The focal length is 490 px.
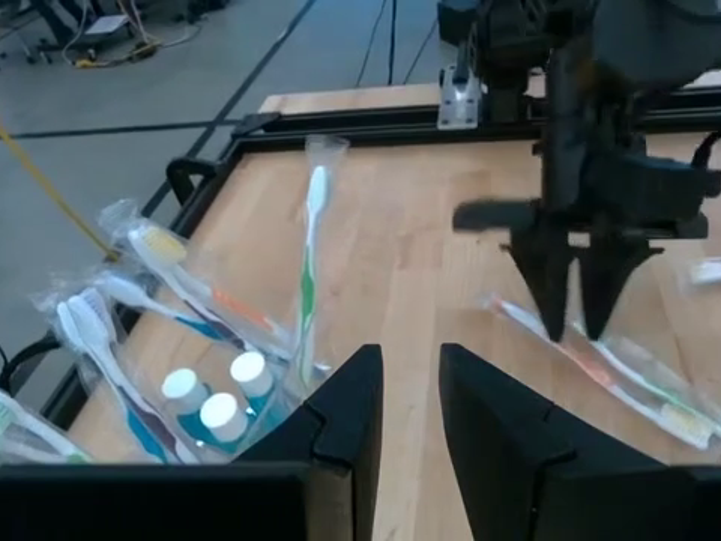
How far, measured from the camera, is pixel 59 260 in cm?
202.7

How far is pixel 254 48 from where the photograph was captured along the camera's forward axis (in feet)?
11.24

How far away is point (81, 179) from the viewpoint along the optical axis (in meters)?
2.50

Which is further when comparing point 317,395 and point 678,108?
point 678,108

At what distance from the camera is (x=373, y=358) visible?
97 millimetres

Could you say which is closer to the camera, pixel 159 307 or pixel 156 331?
pixel 159 307

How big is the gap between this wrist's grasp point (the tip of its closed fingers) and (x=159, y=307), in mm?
236

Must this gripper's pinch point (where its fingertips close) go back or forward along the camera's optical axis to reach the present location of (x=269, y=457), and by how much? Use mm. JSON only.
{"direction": "back", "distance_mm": 50}

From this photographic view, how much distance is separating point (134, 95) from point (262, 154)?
2989mm

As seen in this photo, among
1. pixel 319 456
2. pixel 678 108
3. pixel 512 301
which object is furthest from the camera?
pixel 678 108

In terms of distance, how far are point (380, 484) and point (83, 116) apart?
11.310 ft

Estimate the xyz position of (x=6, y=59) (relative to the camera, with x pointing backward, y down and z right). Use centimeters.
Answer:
(-415.1, -181.3, -304.1)

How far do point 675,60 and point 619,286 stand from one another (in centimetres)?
15.6

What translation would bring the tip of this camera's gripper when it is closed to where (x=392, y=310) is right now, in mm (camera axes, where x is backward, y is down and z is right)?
(-334, 16, 19)

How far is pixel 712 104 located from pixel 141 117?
9.791 feet

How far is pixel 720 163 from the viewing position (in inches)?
20.18

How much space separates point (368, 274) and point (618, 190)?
243mm

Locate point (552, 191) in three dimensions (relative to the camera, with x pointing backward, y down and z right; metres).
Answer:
(-0.321, -0.052, 0.127)

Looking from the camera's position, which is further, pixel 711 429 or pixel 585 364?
pixel 585 364

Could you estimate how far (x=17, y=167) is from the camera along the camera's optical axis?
2.73 meters

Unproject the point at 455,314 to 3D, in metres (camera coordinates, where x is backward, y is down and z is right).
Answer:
(-0.428, 0.039, 0.084)

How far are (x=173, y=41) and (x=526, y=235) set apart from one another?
4.24 m

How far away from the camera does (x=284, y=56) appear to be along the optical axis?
322.4cm

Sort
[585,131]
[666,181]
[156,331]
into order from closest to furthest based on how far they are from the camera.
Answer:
[666,181]
[585,131]
[156,331]

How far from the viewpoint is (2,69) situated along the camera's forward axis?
4032 mm

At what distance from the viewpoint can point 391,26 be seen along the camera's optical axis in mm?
3287

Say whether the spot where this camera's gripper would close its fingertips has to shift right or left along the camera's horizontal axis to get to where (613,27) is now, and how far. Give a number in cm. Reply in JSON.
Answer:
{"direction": "right", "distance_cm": 12.1}
